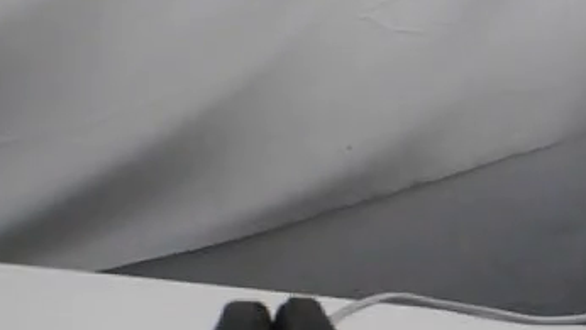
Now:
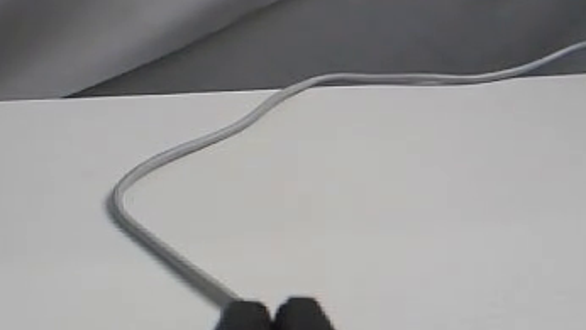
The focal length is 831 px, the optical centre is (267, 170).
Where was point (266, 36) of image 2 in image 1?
[343, 233]
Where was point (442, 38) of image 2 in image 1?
[510, 258]
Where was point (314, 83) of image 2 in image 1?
[383, 299]
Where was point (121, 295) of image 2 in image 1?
out of view
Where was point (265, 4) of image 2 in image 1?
[346, 204]
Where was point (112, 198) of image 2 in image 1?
out of view
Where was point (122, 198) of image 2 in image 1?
out of view
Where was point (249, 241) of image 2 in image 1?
out of view
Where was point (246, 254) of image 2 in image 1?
out of view
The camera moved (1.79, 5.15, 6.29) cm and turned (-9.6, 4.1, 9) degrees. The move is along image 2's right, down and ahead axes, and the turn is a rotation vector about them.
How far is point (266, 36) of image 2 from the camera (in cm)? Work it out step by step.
Match in image 1: (343, 233)
Lens distortion: small
Corrected for the turn = (343, 233) rotated by (9.6, -4.1, -9) degrees = (281, 86)
Parallax in y = 86 - 36 = 50 px
Pixels from centre = 86 - 170 = -84 px
Depth = (focal length * move down - pixels from centre * move ahead) / parallax = (831 * 5.15 - (-84) * 6.29) / 50 = (4279.65 - (-528.36)) / 50 = 4808.01 / 50 = 96.2 cm
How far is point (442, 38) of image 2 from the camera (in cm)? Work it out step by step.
Match in image 1: (510, 258)
Lens distortion: small
Corrected for the turn = (510, 258) rotated by (9.6, -4.1, -9) degrees = (446, 85)
Parallax in y = 85 - 38 = 47 px
Pixels from centre = 85 - 170 = -85 px
Depth = (focal length * move down - pixels from centre * move ahead) / parallax = (831 * 5.15 - (-85) * 6.29) / 47 = (4279.65 - (-534.65)) / 47 = 4814.3 / 47 = 102.4 cm
